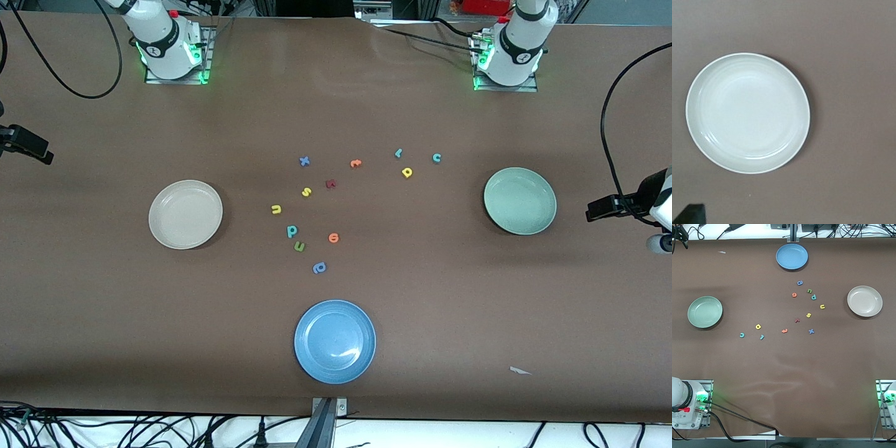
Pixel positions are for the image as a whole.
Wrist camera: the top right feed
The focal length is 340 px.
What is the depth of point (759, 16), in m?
0.531
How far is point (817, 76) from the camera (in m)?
0.546
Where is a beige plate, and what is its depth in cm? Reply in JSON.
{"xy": [747, 112], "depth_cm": 55.4}
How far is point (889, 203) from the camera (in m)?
0.583
